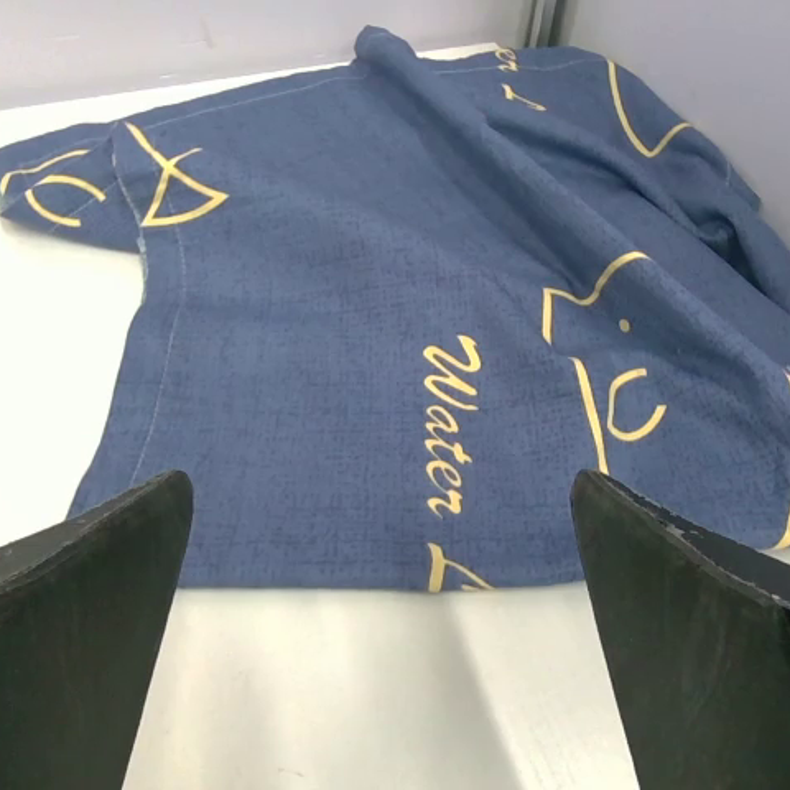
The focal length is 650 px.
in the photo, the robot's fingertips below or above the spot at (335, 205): Below.
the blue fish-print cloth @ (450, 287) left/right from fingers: 3 centimeters right.
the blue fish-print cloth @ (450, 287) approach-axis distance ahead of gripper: 16 centimeters.
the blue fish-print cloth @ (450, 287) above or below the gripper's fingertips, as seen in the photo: Above.
